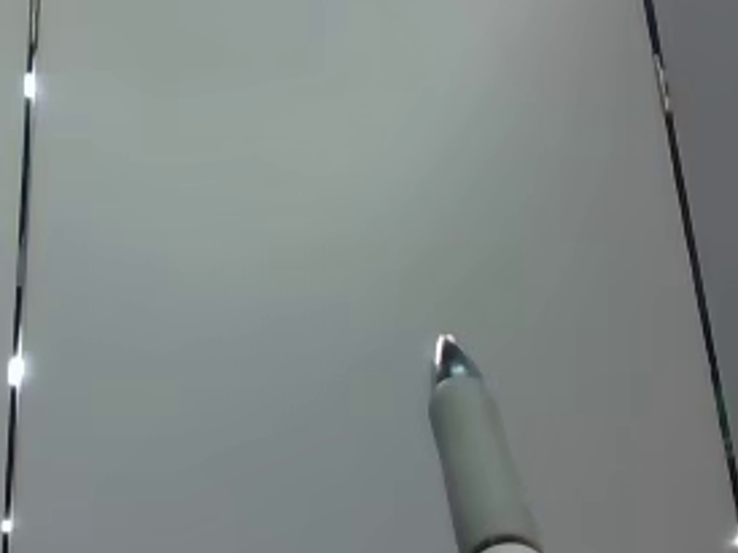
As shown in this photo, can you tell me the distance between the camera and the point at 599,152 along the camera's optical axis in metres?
1.040

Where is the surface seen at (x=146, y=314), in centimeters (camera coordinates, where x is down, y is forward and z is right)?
(2.1, 90.4, -12.4)

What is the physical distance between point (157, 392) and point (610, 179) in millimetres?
326

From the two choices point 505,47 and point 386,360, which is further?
point 505,47

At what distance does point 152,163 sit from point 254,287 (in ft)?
0.315

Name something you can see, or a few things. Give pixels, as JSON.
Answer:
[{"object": "grey-and-white pen", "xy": [491, 524]}]

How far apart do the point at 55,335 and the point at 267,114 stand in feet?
0.650

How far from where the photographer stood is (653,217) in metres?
1.030

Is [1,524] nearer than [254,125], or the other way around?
[1,524]

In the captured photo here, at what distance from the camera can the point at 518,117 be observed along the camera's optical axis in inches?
40.68

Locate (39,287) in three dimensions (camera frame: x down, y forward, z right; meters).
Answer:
(0.006, 0.891, -0.182)

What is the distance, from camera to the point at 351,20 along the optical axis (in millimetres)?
1028

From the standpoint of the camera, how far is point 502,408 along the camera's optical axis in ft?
3.086

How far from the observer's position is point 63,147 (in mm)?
932

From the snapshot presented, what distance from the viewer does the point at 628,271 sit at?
3.306 feet

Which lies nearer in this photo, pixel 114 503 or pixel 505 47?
pixel 114 503

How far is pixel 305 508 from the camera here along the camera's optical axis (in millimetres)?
879

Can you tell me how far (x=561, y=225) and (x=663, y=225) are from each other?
0.067 meters
